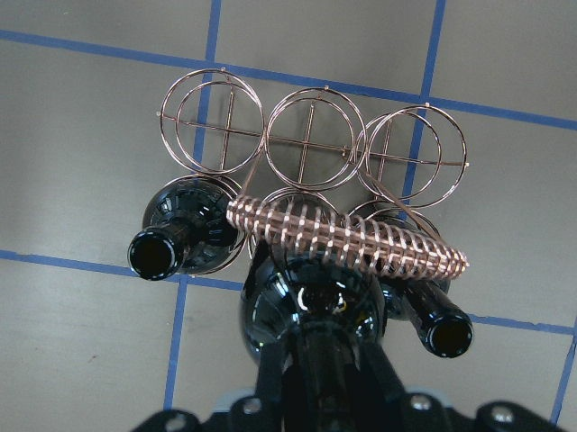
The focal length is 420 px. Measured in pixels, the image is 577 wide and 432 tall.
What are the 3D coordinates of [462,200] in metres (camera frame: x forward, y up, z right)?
(0.476, 0.015, 0.193)

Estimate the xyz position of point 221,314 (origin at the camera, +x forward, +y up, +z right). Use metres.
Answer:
(0.488, -0.119, -0.085)

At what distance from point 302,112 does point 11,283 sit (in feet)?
1.26

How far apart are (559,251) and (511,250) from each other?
2.27 inches

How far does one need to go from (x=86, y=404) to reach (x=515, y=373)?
20.63 inches

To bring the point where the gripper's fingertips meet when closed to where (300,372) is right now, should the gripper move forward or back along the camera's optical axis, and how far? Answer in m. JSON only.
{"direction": "back", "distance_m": 0.019}

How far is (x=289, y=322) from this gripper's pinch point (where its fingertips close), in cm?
2.5

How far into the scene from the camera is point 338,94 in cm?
43.2

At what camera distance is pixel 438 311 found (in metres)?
0.23

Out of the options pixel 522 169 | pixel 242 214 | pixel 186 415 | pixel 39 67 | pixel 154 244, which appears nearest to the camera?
pixel 186 415

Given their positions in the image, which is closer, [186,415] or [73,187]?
[186,415]

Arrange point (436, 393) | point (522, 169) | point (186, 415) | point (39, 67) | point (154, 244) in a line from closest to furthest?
point (186, 415) → point (154, 244) → point (39, 67) → point (522, 169) → point (436, 393)

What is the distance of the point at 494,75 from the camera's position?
455 mm

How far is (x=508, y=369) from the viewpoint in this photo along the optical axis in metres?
0.51

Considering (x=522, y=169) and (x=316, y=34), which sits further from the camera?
(x=522, y=169)

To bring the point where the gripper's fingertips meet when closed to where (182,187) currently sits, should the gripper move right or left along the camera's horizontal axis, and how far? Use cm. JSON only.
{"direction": "left", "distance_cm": 9.2}

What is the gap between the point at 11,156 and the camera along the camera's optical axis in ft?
1.49

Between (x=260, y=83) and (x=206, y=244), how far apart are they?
22.9 centimetres

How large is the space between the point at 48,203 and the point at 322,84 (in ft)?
1.09

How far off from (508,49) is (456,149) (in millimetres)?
120

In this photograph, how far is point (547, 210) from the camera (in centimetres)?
48.0

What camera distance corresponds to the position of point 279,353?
14.8 centimetres

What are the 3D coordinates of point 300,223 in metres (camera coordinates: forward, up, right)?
(0.149, -0.004, 0.002)

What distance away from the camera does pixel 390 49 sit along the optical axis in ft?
1.47

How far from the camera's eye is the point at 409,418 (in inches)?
4.13

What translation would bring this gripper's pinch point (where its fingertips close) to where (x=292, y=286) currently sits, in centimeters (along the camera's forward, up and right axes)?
(2.6, 2.7, -1.1)

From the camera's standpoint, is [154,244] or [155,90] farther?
[155,90]
